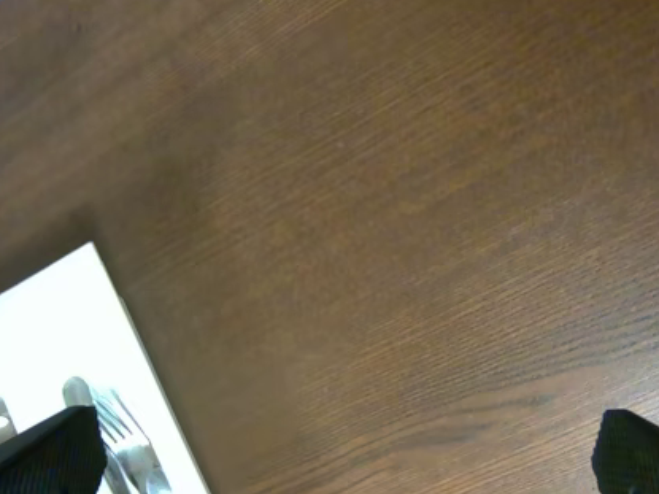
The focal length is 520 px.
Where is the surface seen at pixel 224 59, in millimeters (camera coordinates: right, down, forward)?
(-70, -125, 345)

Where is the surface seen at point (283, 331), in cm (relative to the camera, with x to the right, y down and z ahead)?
(-2.9, 5.3, 32.9)

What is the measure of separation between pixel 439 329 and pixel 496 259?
54 millimetres

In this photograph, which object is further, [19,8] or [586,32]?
[19,8]

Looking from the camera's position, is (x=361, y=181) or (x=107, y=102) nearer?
(x=361, y=181)

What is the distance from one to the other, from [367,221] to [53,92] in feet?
0.81

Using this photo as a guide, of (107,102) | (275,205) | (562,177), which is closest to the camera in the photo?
(562,177)

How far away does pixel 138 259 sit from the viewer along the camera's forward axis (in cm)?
35.2

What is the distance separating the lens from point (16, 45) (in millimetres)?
380

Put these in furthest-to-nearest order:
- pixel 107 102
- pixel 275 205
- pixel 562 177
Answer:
pixel 107 102 > pixel 275 205 > pixel 562 177

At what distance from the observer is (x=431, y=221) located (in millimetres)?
313

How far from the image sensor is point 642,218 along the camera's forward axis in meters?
0.29

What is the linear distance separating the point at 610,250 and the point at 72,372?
348 mm

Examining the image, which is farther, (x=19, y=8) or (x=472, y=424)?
(x=19, y=8)

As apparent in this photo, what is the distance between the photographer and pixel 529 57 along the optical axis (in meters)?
0.30

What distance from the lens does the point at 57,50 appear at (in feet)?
1.22

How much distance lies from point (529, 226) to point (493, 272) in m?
0.03

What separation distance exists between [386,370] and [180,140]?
0.20 metres

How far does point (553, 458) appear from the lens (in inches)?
11.53

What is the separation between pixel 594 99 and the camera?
29.6 cm

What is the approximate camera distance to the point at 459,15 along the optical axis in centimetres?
31.4

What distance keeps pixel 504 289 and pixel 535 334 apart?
31 millimetres

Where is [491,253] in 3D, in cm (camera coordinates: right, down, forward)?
(9.7, 0.4, 30.5)
